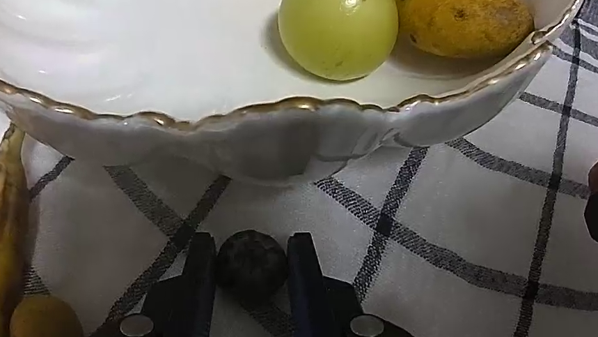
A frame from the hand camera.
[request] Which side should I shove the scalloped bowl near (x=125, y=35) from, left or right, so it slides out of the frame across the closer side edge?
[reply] right
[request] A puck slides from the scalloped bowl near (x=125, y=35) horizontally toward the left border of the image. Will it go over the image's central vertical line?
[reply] no
